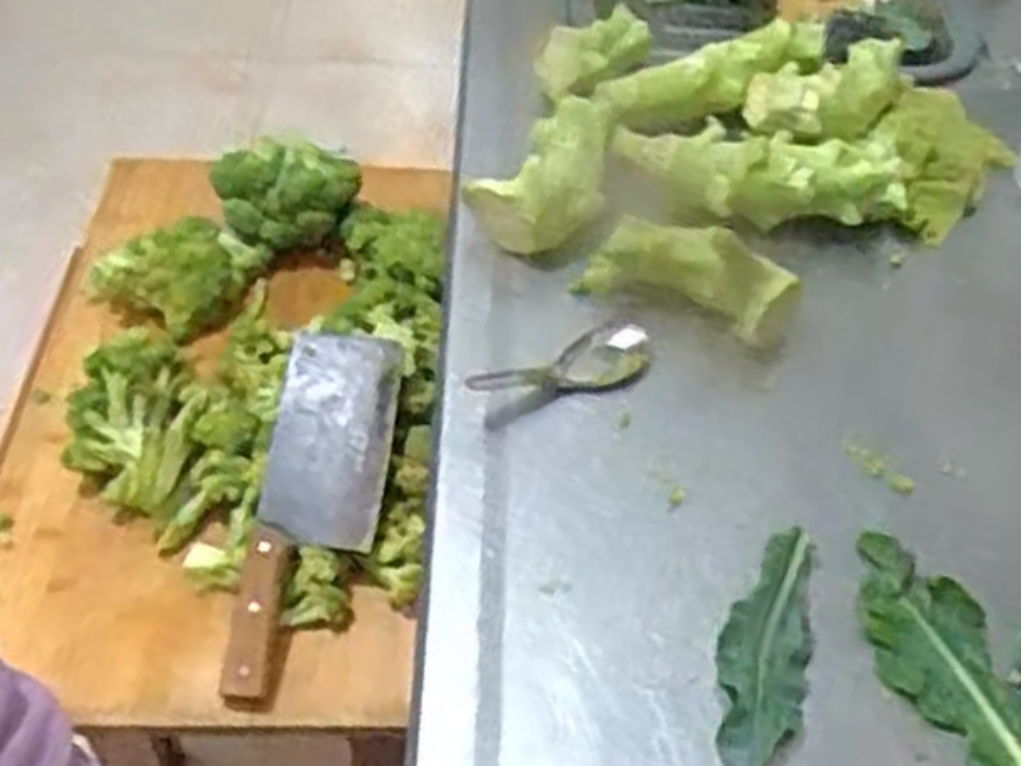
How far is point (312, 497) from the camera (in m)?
0.94
